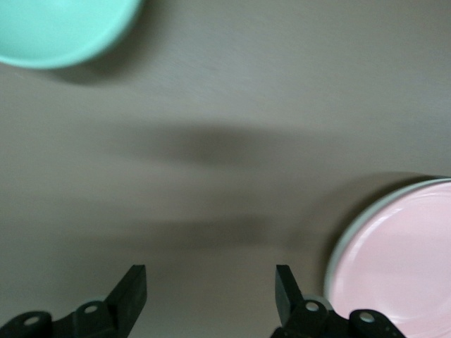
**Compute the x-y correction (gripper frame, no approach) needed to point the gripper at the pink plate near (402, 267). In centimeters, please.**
Move the gripper 18.4 cm to the right and 4.3 cm down.

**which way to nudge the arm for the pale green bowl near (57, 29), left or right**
Left, no doubt.

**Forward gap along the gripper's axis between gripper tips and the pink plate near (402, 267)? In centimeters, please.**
Around 10.3 cm forward.

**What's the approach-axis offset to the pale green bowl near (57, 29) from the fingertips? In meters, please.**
Looks like 0.040 m.

